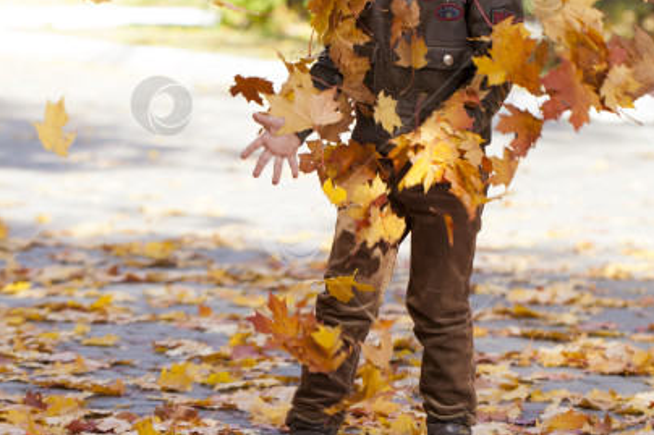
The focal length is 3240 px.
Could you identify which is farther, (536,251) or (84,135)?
(84,135)

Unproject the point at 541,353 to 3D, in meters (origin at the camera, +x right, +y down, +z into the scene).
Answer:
(0.82, 0.52, 12.37)

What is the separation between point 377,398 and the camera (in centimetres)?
1022

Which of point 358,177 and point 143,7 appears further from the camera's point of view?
point 143,7

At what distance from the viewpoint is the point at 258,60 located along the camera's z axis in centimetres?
3411

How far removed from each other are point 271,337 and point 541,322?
5.04m

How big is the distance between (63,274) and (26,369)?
3.86 meters

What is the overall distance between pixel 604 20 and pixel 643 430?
2.22m

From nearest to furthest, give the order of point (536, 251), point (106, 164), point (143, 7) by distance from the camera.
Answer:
1. point (536, 251)
2. point (106, 164)
3. point (143, 7)

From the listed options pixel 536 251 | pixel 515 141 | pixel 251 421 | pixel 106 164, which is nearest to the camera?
pixel 515 141

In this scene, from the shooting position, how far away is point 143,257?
16.2 metres

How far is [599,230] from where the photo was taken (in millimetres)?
18515

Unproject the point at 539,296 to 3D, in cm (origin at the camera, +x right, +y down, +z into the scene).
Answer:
(96, 36, 1464)

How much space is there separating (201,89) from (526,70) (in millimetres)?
24301

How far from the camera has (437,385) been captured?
889 cm

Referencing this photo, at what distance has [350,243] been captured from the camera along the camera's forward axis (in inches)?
338

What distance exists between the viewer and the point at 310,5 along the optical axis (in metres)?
8.33

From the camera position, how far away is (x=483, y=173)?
8.23 metres

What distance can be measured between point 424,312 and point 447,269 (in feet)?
0.59

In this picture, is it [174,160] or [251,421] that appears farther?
[174,160]

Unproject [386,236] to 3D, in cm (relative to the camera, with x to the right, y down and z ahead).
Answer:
(15, 5, 831)

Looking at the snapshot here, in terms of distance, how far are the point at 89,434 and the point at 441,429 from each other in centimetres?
121

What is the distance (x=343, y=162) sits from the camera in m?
8.37
